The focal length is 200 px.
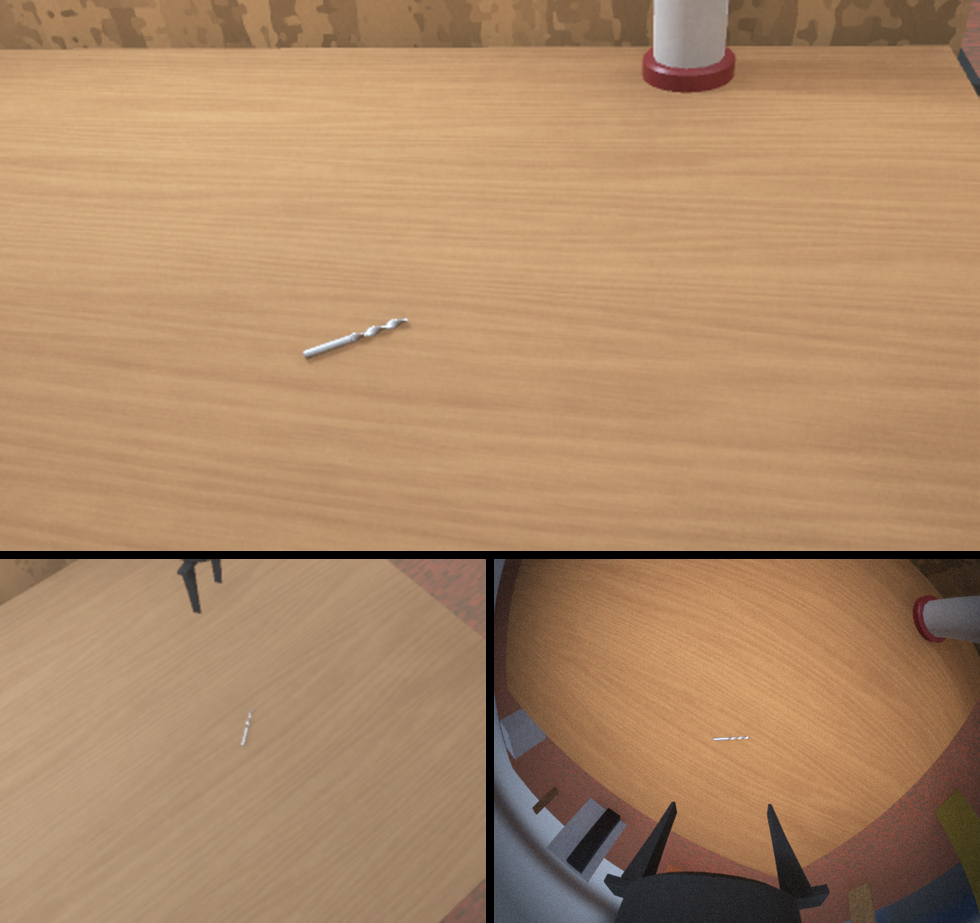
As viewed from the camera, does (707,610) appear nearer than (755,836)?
Yes

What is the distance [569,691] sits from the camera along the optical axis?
0.431 meters

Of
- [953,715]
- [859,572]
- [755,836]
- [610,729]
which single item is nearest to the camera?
[859,572]

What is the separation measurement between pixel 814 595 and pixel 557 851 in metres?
2.612

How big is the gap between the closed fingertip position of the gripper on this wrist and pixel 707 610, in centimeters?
31.4

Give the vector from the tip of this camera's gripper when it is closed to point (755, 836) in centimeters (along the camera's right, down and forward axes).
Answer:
(6.4, 22.1, 38.9)

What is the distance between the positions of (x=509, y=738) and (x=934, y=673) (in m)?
2.833

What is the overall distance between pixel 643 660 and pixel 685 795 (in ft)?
1.115

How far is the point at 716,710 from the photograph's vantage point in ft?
1.237

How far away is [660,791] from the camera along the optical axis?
517mm

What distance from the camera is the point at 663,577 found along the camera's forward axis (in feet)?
0.885

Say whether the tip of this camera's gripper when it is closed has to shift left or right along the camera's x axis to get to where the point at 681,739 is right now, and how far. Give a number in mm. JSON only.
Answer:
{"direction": "left", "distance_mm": 109}

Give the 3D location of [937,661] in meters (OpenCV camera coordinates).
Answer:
(0.388, -0.154, 0.232)

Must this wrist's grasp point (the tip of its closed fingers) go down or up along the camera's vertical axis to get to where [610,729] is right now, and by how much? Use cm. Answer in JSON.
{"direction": "up", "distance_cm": 7.9}

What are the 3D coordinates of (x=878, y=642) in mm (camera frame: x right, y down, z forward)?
(240, -167, 257)

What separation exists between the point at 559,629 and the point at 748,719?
581 mm

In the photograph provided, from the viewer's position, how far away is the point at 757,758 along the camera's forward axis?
40.7 cm

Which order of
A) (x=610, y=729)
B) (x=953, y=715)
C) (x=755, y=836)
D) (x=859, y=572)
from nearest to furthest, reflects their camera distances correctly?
(x=859, y=572) < (x=953, y=715) < (x=610, y=729) < (x=755, y=836)

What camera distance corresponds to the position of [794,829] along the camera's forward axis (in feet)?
1.597

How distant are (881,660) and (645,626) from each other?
1.436ft

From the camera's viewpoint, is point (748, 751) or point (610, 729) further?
point (610, 729)

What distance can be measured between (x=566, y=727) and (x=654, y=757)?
375 mm

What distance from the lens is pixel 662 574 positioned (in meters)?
0.267

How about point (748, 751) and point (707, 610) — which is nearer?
point (707, 610)

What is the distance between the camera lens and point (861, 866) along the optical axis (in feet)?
5.365

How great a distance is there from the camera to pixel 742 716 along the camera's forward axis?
373 millimetres

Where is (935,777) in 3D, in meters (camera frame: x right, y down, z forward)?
(1.552, 0.282, 1.018)
